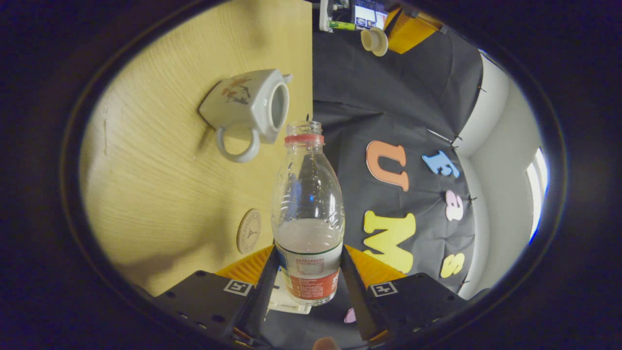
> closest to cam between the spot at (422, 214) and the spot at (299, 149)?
The spot at (299, 149) sits closer.
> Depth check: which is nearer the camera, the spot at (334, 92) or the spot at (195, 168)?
I'd say the spot at (195, 168).
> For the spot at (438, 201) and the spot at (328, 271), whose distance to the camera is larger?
The spot at (438, 201) is deeper.
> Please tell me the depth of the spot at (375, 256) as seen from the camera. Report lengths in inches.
Roughly 21.9 inches from the viewpoint.
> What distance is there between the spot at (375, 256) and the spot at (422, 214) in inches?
Around 14.9 inches.
